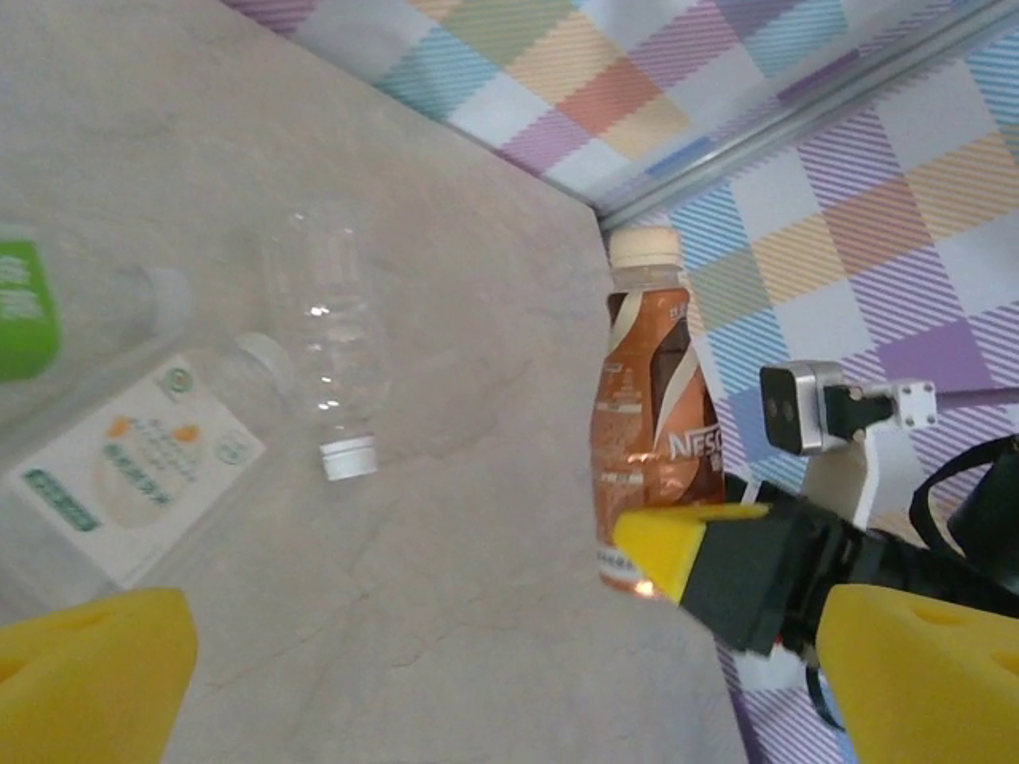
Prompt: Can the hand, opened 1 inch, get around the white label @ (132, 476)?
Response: no

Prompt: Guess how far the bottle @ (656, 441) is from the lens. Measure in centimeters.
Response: 26.7

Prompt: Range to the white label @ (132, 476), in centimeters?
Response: 24.9

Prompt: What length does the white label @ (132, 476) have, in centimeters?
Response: 8.3

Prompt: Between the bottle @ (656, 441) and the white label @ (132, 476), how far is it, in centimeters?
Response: 21.5

